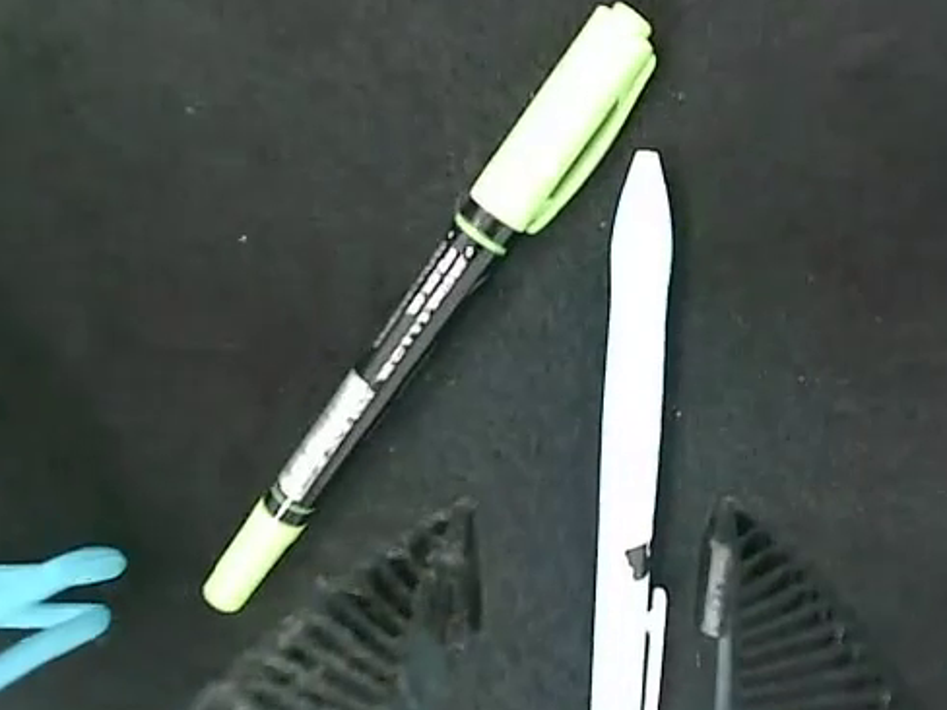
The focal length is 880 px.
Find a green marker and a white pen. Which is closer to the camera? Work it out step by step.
Green marker: at (577, 113), depth: about 15.0 cm
White pen: at (627, 637), depth: about 18.7 cm
Compare the depths: 15.0 < 18.7
Closer: green marker
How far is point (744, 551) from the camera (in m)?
0.116
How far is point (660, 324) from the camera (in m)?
0.165
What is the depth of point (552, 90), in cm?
15.0
